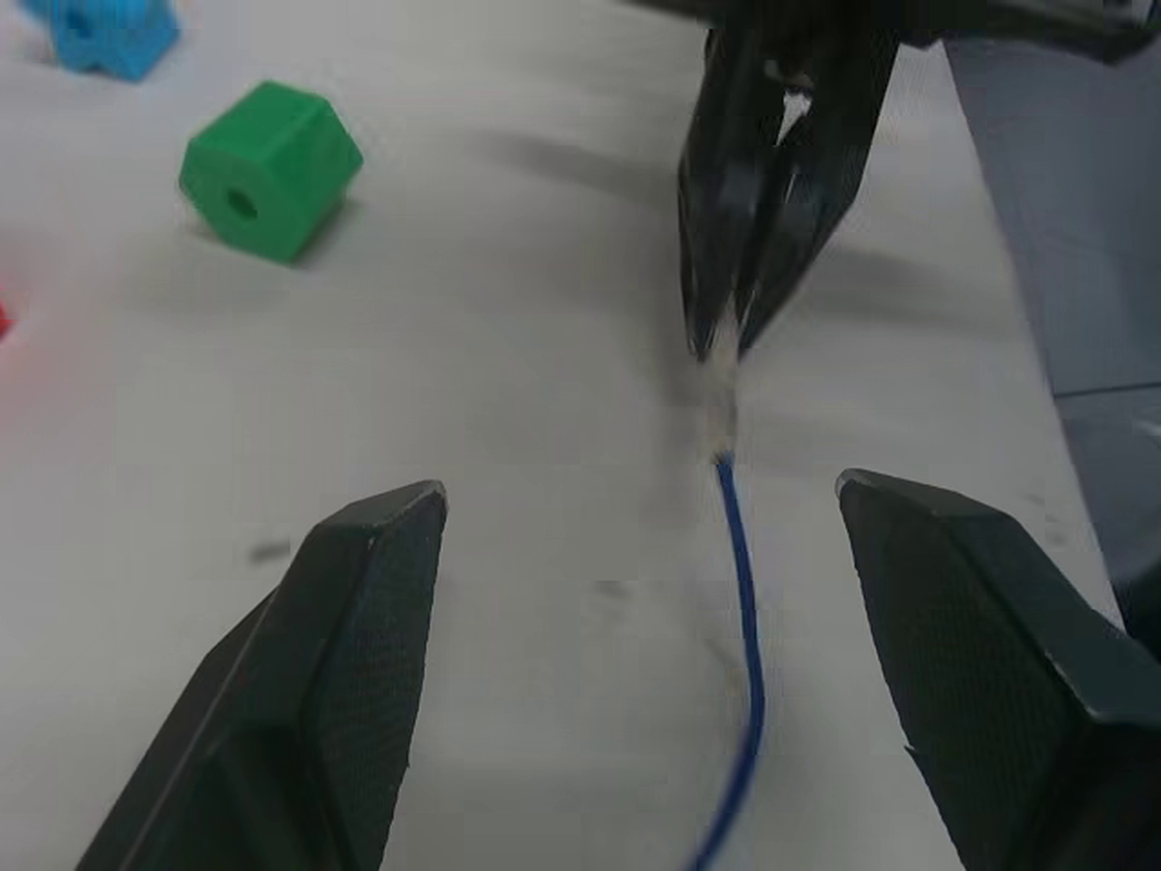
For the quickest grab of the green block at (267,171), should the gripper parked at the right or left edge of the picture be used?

left

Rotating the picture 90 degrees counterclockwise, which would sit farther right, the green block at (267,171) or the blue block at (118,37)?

the green block

